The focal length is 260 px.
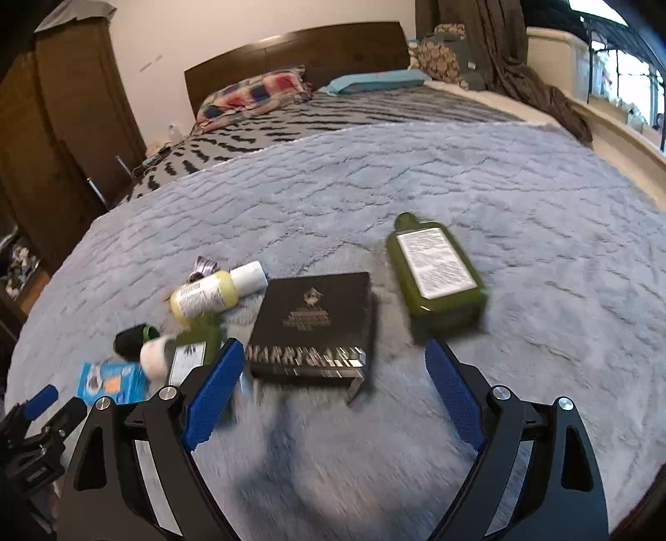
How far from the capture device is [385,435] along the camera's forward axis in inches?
4.33

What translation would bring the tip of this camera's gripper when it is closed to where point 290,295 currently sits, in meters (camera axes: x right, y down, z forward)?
(-0.028, -0.022, 0.037)

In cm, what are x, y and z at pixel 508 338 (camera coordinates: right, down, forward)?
(10.8, 3.9, 12.7)

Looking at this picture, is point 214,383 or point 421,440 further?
point 421,440

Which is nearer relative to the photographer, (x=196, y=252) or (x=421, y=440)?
(x=421, y=440)

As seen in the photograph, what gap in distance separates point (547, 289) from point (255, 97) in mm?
1425

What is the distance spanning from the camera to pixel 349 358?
126mm

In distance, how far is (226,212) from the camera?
1.074 ft

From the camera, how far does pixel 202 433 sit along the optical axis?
64 millimetres

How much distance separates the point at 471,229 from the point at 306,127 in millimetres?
595

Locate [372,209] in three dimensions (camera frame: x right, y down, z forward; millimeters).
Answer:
(41, -65, 254)

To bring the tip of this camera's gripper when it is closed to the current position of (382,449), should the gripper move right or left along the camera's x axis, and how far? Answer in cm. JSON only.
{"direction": "right", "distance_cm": 2.4}

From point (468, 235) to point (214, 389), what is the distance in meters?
0.216

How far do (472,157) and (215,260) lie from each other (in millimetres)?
383

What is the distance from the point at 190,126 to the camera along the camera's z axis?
141.2 centimetres

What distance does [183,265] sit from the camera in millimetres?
262

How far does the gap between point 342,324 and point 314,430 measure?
62 mm

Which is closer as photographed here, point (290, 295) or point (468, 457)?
point (468, 457)

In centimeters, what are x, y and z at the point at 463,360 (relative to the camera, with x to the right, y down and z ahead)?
(7.5, 4.9, 12.7)

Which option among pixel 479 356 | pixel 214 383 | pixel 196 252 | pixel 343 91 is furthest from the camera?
pixel 343 91

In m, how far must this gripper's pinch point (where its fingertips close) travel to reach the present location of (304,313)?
0.032

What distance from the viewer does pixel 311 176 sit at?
1.122 feet

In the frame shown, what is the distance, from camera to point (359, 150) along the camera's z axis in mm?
379

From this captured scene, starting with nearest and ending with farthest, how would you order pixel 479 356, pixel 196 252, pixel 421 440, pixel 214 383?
1. pixel 214 383
2. pixel 421 440
3. pixel 479 356
4. pixel 196 252

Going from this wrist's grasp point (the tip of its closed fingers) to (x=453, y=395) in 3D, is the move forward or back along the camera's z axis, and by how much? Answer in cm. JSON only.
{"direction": "back", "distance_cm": 5.0}

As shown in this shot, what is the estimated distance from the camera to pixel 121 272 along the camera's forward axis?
0.285 m

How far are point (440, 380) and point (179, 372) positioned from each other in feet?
0.489
